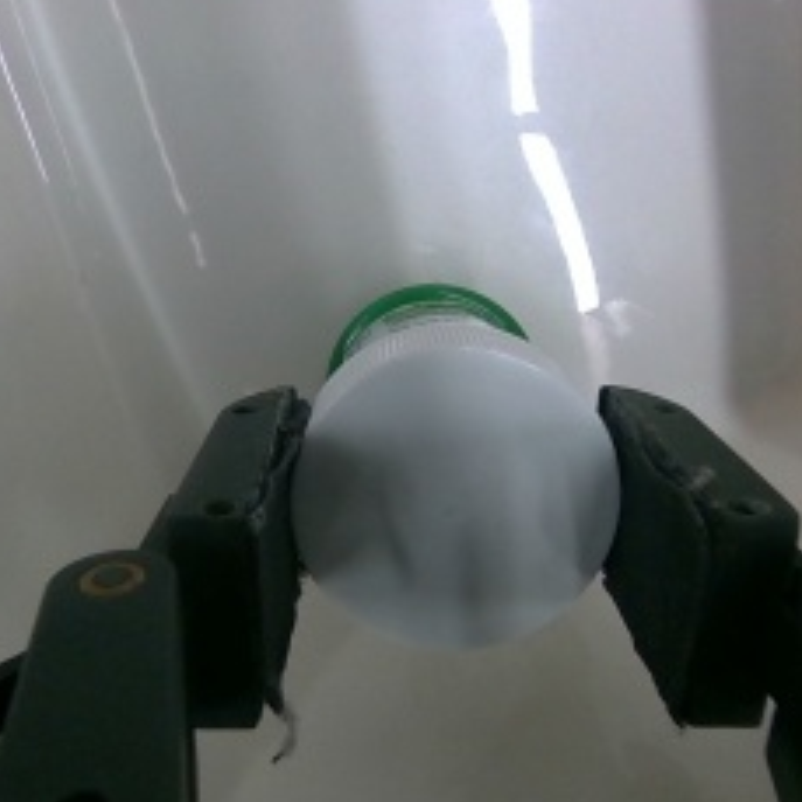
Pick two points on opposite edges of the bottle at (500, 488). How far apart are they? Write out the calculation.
Real size ≈ 3.9 cm
Endpoints: (312, 413), (614, 534)
Size in pixels = sqrt((614 - 312)^2 + (534 - 413)^2) = 325 px
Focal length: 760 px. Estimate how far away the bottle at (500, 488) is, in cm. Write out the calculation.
Distance = focal length * real size / size in pixels = 760 * 3.9 / 325 = 9.1 cm
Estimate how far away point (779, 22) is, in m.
0.14
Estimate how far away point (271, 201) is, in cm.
15.2
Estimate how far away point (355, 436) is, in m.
0.09
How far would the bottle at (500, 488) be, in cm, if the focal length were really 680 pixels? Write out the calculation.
Distance = focal length * real size / size in pixels = 680 * 3.9 / 325 = 8.2 cm
